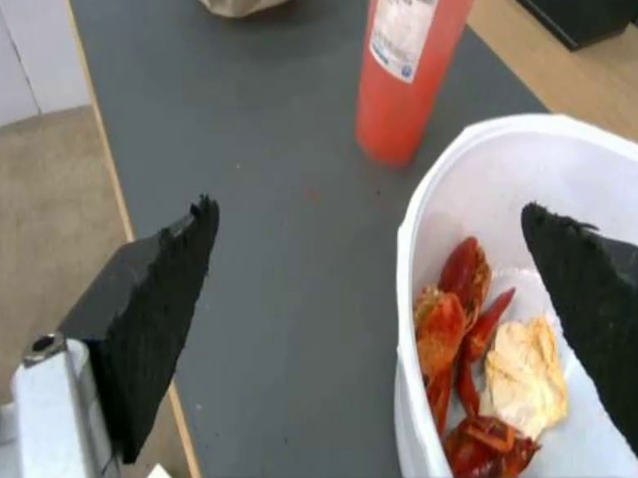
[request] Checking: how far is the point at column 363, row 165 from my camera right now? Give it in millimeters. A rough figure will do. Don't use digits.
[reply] Three hundred fifty millimetres.
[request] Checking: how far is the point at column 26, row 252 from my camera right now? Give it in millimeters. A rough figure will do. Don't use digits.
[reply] One thousand one hundred thirty-two millimetres.
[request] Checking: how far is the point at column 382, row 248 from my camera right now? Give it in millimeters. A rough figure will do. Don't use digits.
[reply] Three hundred ten millimetres.
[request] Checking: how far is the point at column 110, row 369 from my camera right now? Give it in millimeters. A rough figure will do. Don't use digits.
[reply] Eighty millimetres.
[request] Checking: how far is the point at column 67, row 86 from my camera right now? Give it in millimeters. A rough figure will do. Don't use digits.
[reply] One thousand three hundred fifty millimetres.
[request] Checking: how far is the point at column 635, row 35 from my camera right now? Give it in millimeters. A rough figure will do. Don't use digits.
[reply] Five hundred twenty-one millimetres.
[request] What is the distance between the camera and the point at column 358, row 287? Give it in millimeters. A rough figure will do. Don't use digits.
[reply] Two hundred ninety-four millimetres.
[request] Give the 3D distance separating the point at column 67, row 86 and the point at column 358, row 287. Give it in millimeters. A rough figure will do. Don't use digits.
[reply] One thousand four hundred twenty-three millimetres.
